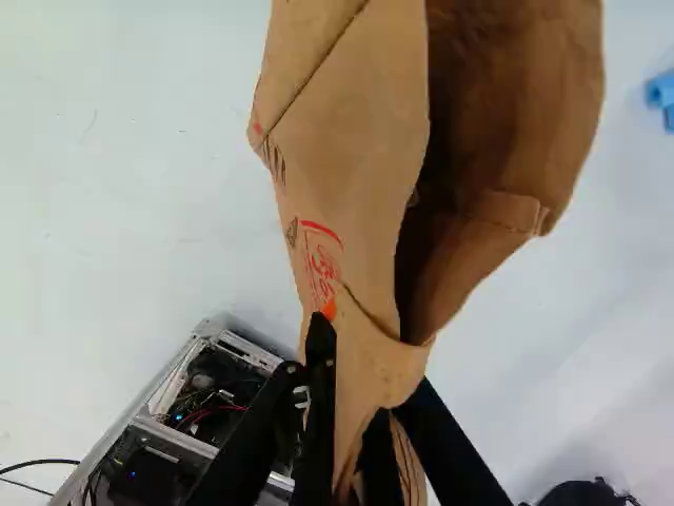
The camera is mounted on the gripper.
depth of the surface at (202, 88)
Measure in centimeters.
49 cm
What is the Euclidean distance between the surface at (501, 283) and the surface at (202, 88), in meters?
0.81 m
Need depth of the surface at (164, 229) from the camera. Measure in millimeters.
605 mm
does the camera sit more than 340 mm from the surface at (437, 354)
yep
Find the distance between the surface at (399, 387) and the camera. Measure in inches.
3 in
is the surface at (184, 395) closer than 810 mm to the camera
yep
